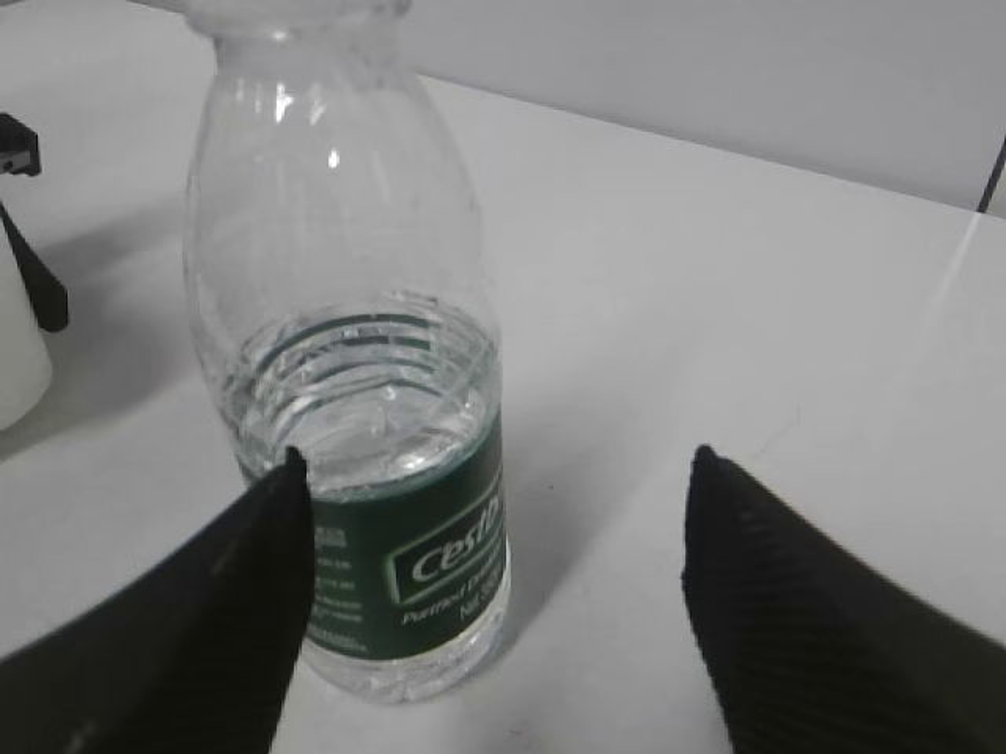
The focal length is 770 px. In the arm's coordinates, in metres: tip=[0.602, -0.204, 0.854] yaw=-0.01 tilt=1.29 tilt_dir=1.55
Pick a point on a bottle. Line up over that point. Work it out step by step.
Bottle: at (348, 330)
Going straight down, the gripper lands: below the image
Error right in the image ≈ -0.028 m
Error up in the image ≈ 0.040 m
Image right, in the arm's axes = (cos(yaw), sin(yaw)) = (cos(-0.01), sin(-0.01)) = (1.000, -0.010)
Image up, in the arm's axes = (-sin(yaw), cos(yaw)) = (0.010, 1.000)
Move = error right * image right + error up * image up = -0.028 * (1.000, -0.010) + 0.040 * (0.010, 1.000) = (-0.028, 0.040) m
Target = tip + move = (0.602, -0.204) + (-0.028, 0.040) = (0.574, -0.164) m
Length of the move = sqrt((-0.028)^2 + 0.040^2) = 0.049 m
Lined up before the move (within 0.02 m)? 0.049 >= 0.02, so no
